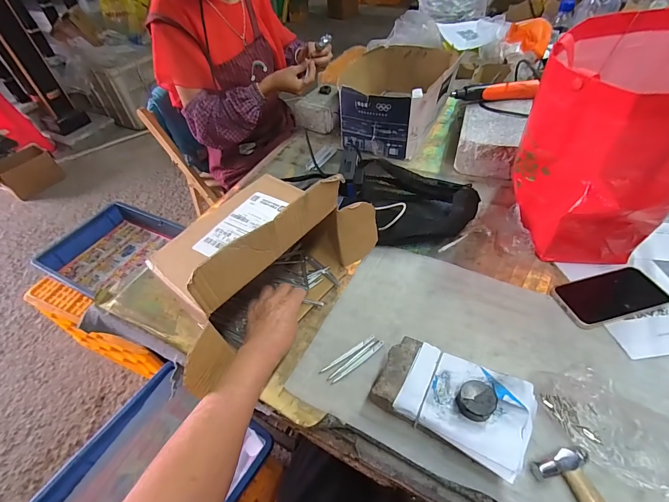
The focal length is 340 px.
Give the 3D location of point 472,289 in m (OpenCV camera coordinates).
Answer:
(0.214, 0.060, 0.533)

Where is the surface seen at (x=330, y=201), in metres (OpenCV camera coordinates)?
(-0.005, -0.065, 0.450)

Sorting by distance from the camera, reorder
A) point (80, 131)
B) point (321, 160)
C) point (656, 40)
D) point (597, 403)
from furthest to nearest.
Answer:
point (80, 131)
point (321, 160)
point (656, 40)
point (597, 403)

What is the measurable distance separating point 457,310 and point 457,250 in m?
0.125

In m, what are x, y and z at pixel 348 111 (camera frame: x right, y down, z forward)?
(0.031, -0.305, 0.750)

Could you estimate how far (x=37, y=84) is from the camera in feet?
5.235

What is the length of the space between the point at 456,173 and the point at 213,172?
2.383 feet

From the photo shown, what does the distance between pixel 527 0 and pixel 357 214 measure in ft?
7.121

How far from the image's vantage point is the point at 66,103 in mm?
1748

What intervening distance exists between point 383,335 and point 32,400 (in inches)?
43.72

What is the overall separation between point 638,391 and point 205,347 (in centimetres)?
51.8

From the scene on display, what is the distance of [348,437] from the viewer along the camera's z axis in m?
0.417

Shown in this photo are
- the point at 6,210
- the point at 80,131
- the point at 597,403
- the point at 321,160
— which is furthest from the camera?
the point at 80,131

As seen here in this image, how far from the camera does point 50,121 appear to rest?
5.696 ft

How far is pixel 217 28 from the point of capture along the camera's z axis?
0.821 meters

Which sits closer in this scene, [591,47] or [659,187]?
[659,187]

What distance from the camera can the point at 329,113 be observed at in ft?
2.774

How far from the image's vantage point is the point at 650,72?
1.613 ft

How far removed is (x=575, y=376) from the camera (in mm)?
432

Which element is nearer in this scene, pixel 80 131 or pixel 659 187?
pixel 659 187

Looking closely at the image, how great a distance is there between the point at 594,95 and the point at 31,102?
2251 mm

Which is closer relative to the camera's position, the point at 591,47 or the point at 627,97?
the point at 627,97

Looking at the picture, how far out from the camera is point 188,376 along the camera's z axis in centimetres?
35.9
